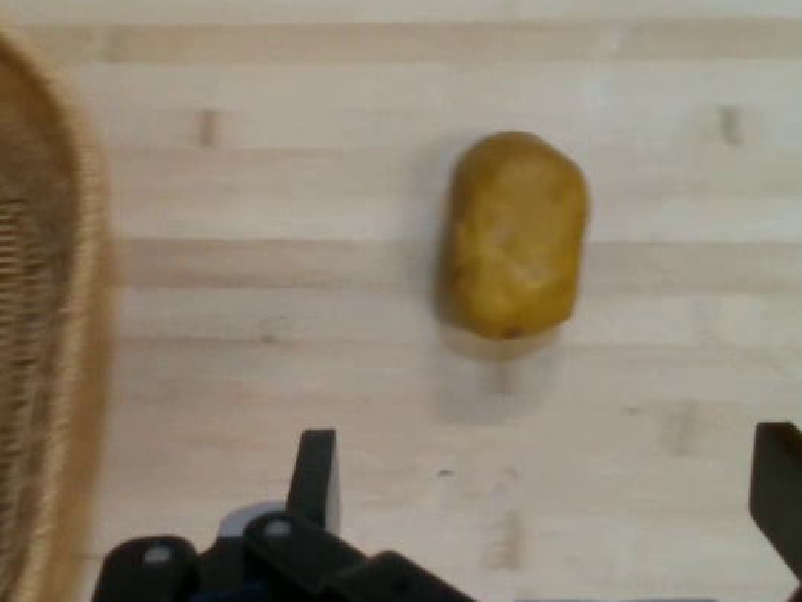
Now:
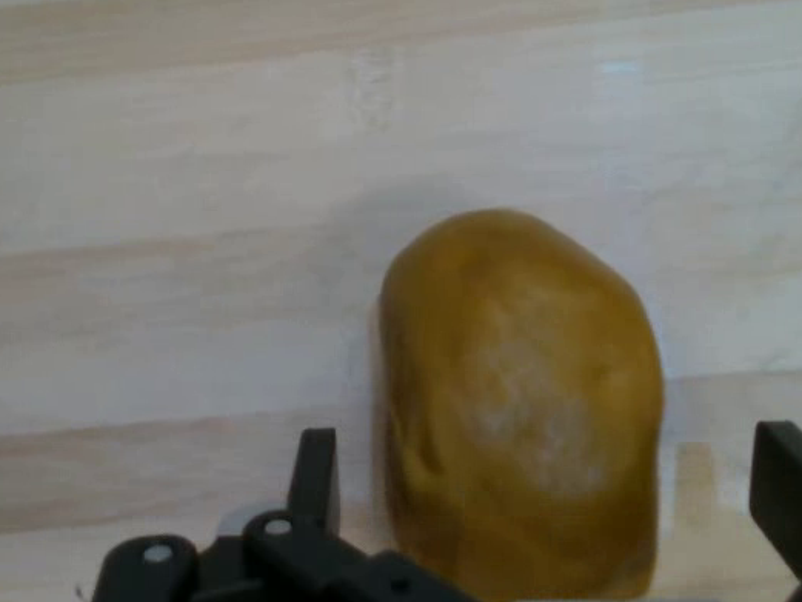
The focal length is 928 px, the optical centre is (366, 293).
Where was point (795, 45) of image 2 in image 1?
[691, 82]
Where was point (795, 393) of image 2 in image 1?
[670, 256]
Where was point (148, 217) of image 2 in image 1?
[325, 137]
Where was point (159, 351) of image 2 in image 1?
[323, 205]
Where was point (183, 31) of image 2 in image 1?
[355, 45]
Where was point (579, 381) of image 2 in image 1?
[546, 197]
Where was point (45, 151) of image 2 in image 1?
[272, 98]
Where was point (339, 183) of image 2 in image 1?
[432, 129]
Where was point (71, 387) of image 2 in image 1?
[273, 218]
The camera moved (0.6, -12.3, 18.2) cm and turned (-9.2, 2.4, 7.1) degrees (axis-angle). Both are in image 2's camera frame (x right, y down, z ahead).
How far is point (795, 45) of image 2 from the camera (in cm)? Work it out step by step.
In image 1: (691, 82)
Lens distortion: small
Corrected for the turn = (691, 82) rotated by (9.2, -2.4, -7.1) degrees = (625, -116)
Disparity in x = 625 − 795 = -170 px
Pixels from centre = 625 − 366 = 259 px
Depth = (focal length × move right − pixels from centre × move ahead) / disparity = (928 × 0.6 − 259 × 18.2) / (-170) = (556.8 − 4713.8) / (-170) = -4157 / (-170) = 24.5 cm
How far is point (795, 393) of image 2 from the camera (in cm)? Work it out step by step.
In image 1: (670, 256)
Lens distortion: small
Corrected for the turn = (670, 256) rotated by (9.2, -2.4, -7.1) degrees = (618, 71)
Disparity in y = 71 − 393 = -322 px
Pixels from centre = 71 − 293 = -222 px
Depth = (focal length × move down − pixels from centre × move ahead) / disparity = (928 × (-12.3) − (-222) × 18.2) / (-322) = (-11414.4 − (-4040.4)) / (-322) = -7374 / (-322) = 22.9 cm
